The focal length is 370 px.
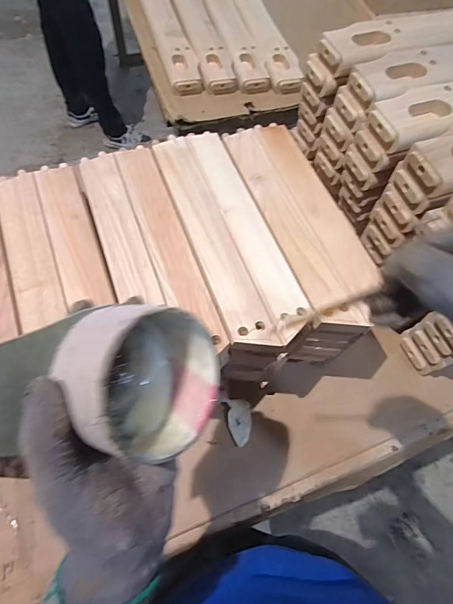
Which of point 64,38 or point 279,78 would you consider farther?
point 64,38

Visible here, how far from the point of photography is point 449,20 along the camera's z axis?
51.7 centimetres

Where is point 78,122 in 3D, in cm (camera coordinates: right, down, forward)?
(-71.4, -86.5, 174.9)

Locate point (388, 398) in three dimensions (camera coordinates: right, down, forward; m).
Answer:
(0.233, 0.139, 0.546)

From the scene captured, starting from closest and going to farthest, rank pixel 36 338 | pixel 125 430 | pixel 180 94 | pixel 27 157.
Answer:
pixel 36 338 < pixel 125 430 < pixel 180 94 < pixel 27 157

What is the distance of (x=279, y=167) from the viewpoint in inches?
17.87

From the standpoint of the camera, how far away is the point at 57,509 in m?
0.179

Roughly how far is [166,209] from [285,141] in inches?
7.27

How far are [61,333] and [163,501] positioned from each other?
4.61 inches

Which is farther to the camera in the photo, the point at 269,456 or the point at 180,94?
the point at 180,94

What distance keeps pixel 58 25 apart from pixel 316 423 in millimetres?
1612

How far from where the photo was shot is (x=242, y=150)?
0.462 m

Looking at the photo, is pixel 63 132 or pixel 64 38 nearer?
pixel 64 38

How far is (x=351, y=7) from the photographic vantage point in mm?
946

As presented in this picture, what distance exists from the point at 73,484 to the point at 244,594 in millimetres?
239

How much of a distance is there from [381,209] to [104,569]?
0.479 meters

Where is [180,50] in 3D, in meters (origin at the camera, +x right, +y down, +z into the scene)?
(-0.102, -0.550, 0.797)

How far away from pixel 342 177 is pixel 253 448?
402 millimetres

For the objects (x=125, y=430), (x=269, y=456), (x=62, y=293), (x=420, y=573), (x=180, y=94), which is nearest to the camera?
(x=125, y=430)

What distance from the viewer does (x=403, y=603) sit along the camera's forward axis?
1.069 meters

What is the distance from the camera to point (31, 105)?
5.825ft

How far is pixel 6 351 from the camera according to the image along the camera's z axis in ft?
0.592

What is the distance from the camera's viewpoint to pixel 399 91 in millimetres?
470
